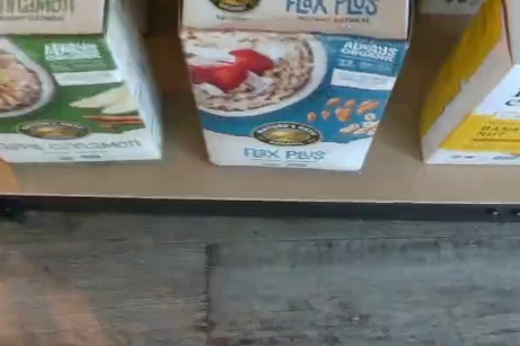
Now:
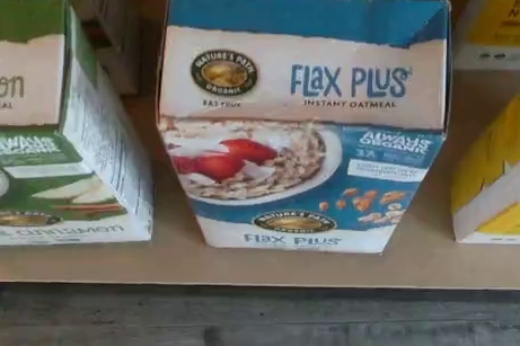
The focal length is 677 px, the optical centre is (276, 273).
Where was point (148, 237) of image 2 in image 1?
[159, 156]
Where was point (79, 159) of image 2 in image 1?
[115, 67]
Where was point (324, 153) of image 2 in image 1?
[312, 64]
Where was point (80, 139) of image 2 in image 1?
[116, 49]
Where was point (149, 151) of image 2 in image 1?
[158, 83]
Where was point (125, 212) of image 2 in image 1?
[143, 126]
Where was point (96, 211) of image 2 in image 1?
[120, 123]
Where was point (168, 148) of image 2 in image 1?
[187, 57]
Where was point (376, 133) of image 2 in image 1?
[354, 43]
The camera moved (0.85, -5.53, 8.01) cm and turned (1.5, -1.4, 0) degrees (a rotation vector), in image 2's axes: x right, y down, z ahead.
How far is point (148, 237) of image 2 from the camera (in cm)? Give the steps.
In image 1: (159, 156)
Lens distortion: small
With the camera's turn undone = (159, 156) rotated by (-1.5, 1.4, 0) degrees = (176, 175)
Parallax in y = 175 - 237 = -62 px
Pixels from centre = 175 - 273 = -98 px
Depth = (focal length × move down - pixels from centre × move ahead) / parallax = (677 × (-5.53) - (-98) × 8.01) / (-62) = (-3743.81 - (-784.98)) / (-62) = -2958.83 / (-62) = 47.7 cm
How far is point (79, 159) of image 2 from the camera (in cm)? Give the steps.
In image 1: (115, 67)
Lens distortion: small
With the camera's turn undone = (115, 67) rotated by (-1.5, 1.4, 0) degrees = (134, 87)
Parallax in y = 87 - 159 = -72 px
Pixels from centre = 87 - 273 = -186 px
Depth = (focal length × move down - pixels from centre × move ahead) / parallax = (677 × (-5.53) - (-186) × 8.01) / (-72) = (-3743.81 - (-1489.86)) / (-72) = -2253.95 / (-72) = 31.3 cm
